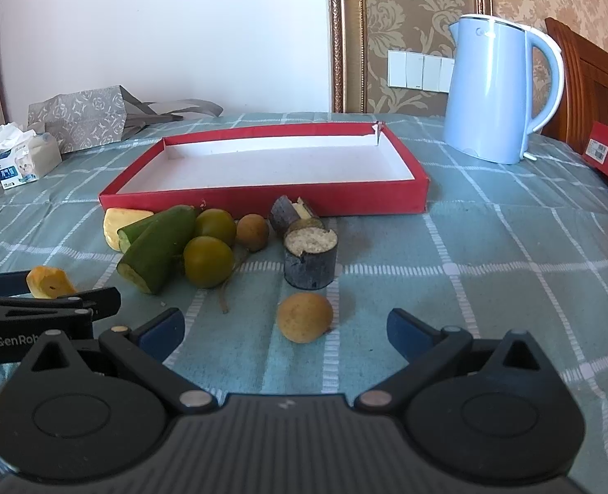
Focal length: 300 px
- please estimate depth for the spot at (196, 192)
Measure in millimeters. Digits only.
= 244
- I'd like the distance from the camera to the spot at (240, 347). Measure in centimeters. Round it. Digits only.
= 17
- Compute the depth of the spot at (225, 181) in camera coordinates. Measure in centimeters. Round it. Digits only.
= 33
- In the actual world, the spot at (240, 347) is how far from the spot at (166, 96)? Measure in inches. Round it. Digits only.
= 32
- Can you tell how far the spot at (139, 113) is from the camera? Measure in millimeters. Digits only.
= 543
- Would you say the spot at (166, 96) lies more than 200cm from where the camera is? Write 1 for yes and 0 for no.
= 0
